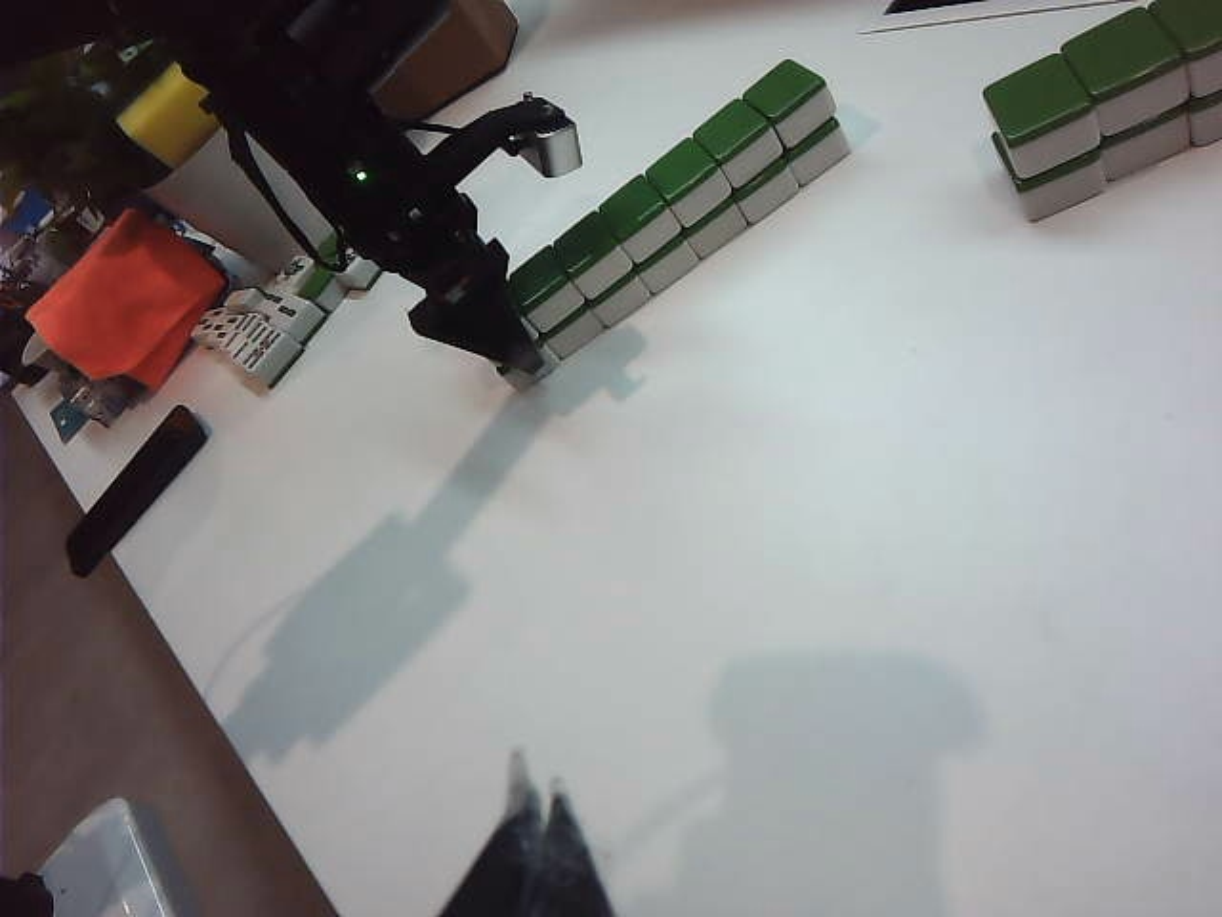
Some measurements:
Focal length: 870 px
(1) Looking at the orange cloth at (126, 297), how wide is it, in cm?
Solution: 16.3
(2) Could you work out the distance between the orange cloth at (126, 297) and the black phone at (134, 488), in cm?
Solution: 22.1
